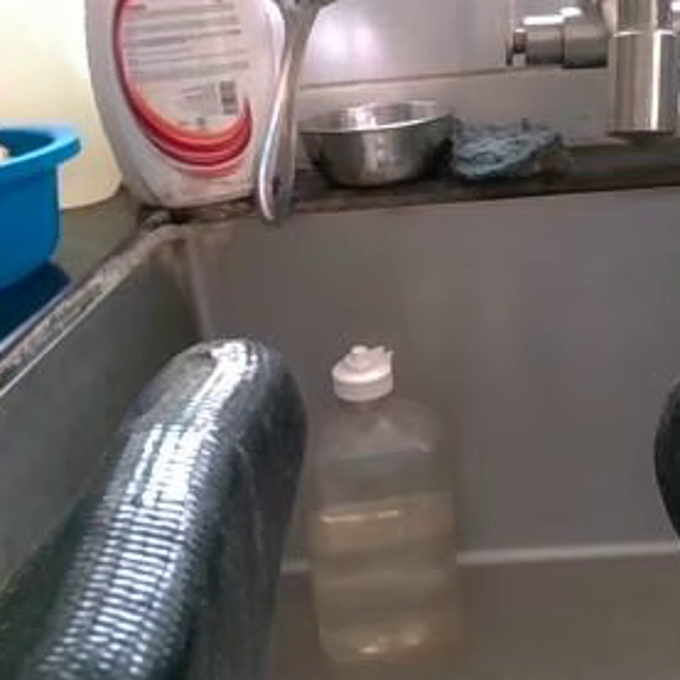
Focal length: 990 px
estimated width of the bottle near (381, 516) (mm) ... 72
